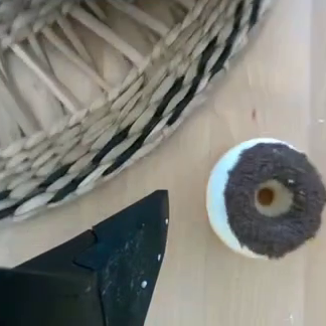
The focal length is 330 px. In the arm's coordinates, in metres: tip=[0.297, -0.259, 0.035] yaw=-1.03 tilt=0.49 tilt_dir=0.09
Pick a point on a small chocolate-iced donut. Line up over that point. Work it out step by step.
Small chocolate-iced donut: pixel (269, 198)
Spot straight below the gripper: (233, 203)
Error right in the image ≈ 0.016 m
Error up in the image ≈ 0.001 m
Image right, in the arm's axes = (cos(yaw), sin(yaw)) = (cos(-1.03), sin(-1.03)) = (0.515, -0.857)
Image up, in the arm's axes = (-sin(yaw), cos(yaw)) = (0.857, 0.515)
Move = error right × image right + error up × image up = 0.016 × (0.515, -0.857) + 0.001 × (0.857, 0.515) = (0.009, -0.013) m
Goal = tip + move = (0.297, -0.259) + (0.009, -0.013) = (0.306, -0.272) m
Distance to move = √(0.009² + (-0.013)²) = 0.016 m
Lined up already (within 0.02 m)? 0.016 < 0.02, so yes
